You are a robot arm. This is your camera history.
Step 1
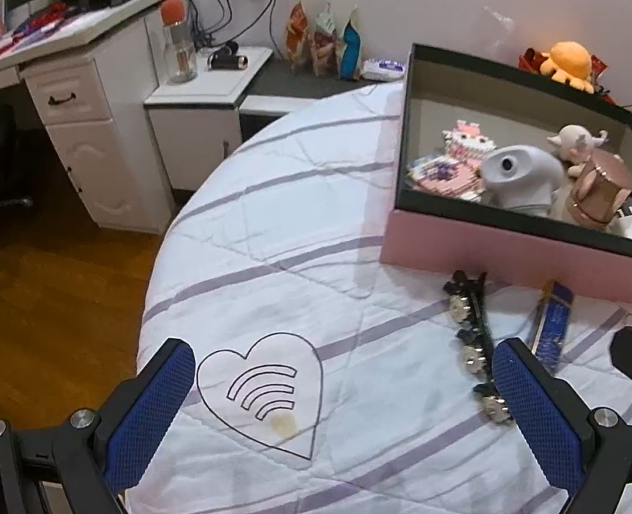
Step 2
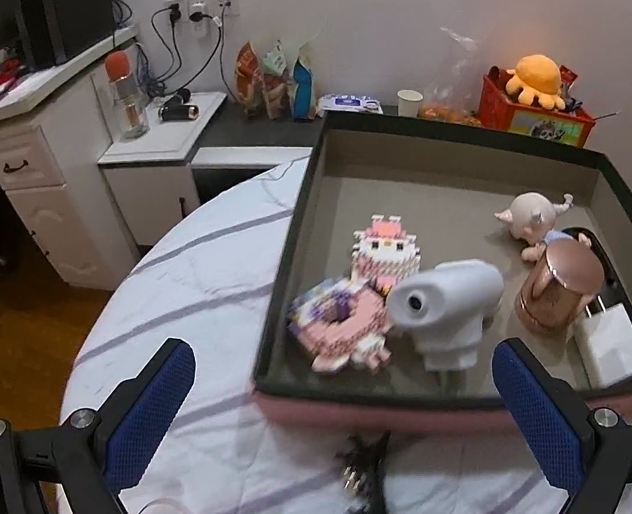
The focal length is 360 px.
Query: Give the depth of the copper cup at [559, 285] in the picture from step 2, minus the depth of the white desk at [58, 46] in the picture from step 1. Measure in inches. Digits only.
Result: -16.7
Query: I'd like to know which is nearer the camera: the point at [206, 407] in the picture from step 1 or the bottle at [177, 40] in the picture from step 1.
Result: point at [206, 407] in the picture from step 1
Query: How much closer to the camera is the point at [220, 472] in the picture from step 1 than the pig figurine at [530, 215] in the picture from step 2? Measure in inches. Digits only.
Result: 3.4
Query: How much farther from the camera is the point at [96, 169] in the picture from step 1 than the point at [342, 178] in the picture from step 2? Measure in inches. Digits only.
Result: 24.8
